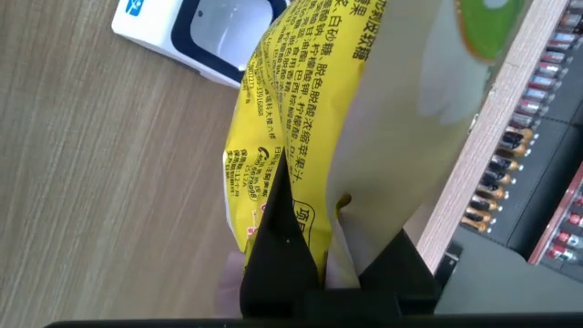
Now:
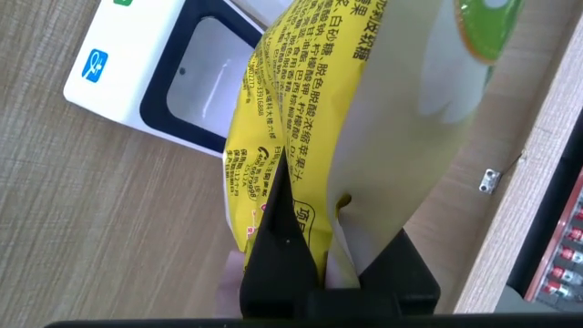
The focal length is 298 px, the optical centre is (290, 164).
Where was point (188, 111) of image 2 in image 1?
[207, 44]
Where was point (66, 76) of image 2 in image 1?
[113, 13]
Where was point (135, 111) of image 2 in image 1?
[167, 38]
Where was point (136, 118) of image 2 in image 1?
[168, 43]
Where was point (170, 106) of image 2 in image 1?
[193, 37]
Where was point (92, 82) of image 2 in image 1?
[134, 16]
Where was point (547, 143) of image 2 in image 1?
[514, 76]
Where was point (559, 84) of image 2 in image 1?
[529, 23]
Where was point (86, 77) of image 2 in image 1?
[129, 13]
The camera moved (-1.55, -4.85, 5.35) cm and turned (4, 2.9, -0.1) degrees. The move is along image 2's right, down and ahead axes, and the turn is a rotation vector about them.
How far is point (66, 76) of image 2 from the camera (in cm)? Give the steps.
Match in image 1: (113, 13)
Lens distortion: small
With the camera's turn undone = (113, 13) rotated by (-4, -2.9, 0.1) degrees = (98, 34)
Shift in y = 34 - 76 = -42 px
Pixels from centre = 34 - 164 = -130 px
Depth = (focal length * move down - pixels from centre * move ahead) / shift = (298 * (-4.85) - (-130) * 5.35) / (-42) = (-1445.3 - (-695.5)) / (-42) = -749.8 / (-42) = 17.9 cm
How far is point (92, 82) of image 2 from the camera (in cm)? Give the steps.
Match in image 1: (134, 16)
Lens distortion: small
With the camera's turn undone = (134, 16) rotated by (-4, -2.9, 0.1) degrees = (120, 37)
Shift in y = 37 - 82 = -45 px
Pixels from centre = 37 - 164 = -127 px
Depth = (focal length * move down - pixels from centre * move ahead) / shift = (298 * (-4.85) - (-127) * 5.35) / (-45) = (-1445.3 - (-679.45)) / (-45) = -765.85 / (-45) = 17.0 cm
